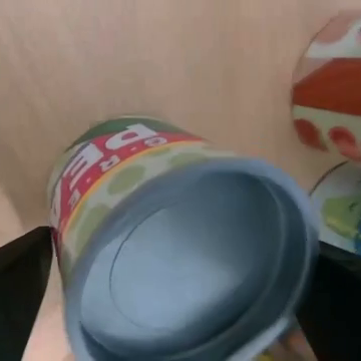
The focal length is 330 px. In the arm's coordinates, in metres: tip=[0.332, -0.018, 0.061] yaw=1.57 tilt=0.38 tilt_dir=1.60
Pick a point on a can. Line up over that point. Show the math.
Can: pixel (188, 250)
Spot straight below the gripper: (165, 238)
Offset right in the picture ≈ -0.002 m
Offset up in the picture ≈ 0.006 m (as if seen from straight overhead; perspective puts the point's pixel below the landing spot)
Picture right, in the arm's axes = (cos(yaw), sin(yaw)) = (cos(1.57), sin(1.57)) = (0.001, 1.000)
Picture up, in the arm's axes = (-sin(yaw), cos(yaw)) = (-1.000, 0.001)
Move = offset right * picture right + offset up * picture up = -0.002 * (0.001, 1.000) + 0.006 * (-1.000, 0.001) = (-0.006, -0.002) m
Goal = tip + move = (0.332, -0.018) + (-0.006, -0.002) = (0.326, -0.020) m
Length of the move = sqrt((-0.006)^2 + (-0.002)^2) = 0.006 m
Lined up already (within 0.02 m)? 0.006 < 0.02, so yes
